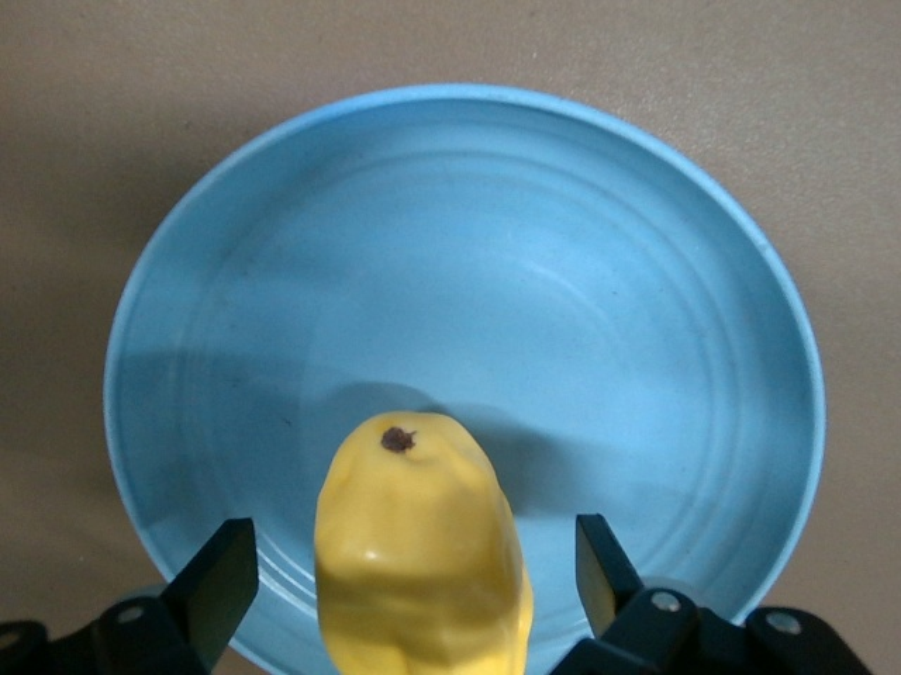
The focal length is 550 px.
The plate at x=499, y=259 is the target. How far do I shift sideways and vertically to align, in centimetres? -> 2.3 right and 8.3 up
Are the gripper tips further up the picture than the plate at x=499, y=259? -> no
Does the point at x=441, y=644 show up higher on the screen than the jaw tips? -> no
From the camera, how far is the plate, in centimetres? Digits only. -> 15.0
